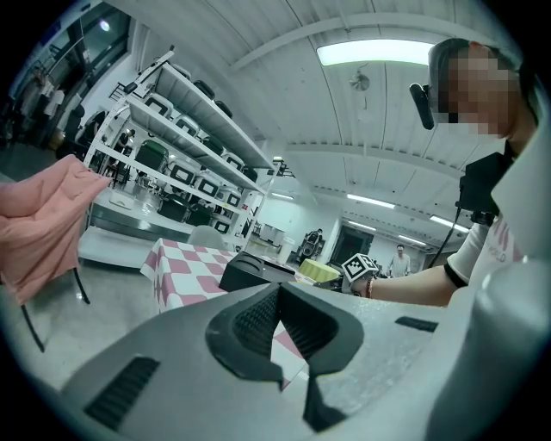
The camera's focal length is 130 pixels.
the camera and the surface at (x=227, y=128) more than 3 ft apart? Return a boolean.
true
What's the depth of the surface at (x=187, y=142) in this frame (feet)? Roughly is fine. Use a full sentence.
The distance from the camera to the surface at (x=187, y=142) is 4 ft.
does the surface at (x=184, y=230) sit further than 1.9 ft away from the lens
Return a boolean.
true
What is the distance between the camera and the surface at (x=349, y=145) (feet)? Roughly is fine. Use a full sentence.
The z-distance from the camera to the surface at (x=349, y=145) is 7 ft.
Find the depth of the surface at (x=329, y=204). (in feet) Roughly is fine. Use a full sentence.
The distance from the camera to the surface at (x=329, y=204) is 16 ft.
